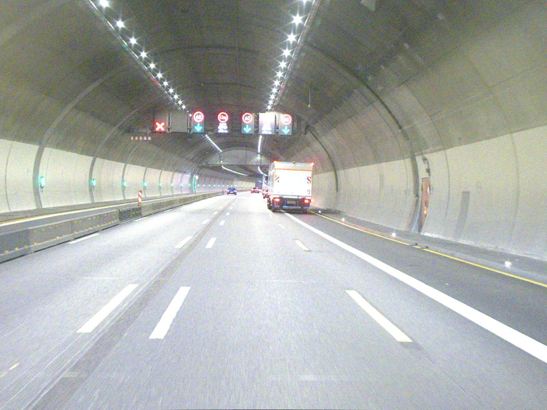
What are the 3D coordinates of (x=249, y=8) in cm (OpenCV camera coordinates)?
(-88, -722, 4336)

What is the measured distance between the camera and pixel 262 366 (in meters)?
9.98

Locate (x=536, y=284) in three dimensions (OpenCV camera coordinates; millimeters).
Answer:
(4378, 1317, 19563)

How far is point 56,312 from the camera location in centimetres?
1411

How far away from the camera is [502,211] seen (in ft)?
106

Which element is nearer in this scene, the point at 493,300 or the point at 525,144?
the point at 493,300

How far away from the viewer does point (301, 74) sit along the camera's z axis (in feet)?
197

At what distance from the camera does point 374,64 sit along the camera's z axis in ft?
141

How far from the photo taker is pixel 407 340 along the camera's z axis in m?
12.0

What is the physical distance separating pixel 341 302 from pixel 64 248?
12156 mm

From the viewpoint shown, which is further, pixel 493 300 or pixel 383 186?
pixel 383 186

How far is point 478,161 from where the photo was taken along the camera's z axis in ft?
117

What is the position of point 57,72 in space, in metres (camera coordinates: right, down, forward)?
(-8.45, -5.16, 45.72)

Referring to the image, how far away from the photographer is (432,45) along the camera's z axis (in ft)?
107

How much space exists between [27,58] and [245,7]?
8.32m

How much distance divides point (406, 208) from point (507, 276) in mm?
30254

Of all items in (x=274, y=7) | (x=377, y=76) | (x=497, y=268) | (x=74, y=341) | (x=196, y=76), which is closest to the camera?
(x=74, y=341)

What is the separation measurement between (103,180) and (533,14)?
56.6 meters

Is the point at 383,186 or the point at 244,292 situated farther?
the point at 383,186

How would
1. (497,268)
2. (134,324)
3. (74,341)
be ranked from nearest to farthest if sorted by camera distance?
(74,341)
(134,324)
(497,268)

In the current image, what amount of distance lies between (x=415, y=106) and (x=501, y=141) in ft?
35.7

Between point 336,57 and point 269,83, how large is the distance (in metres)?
26.0

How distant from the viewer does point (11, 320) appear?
13.1 m
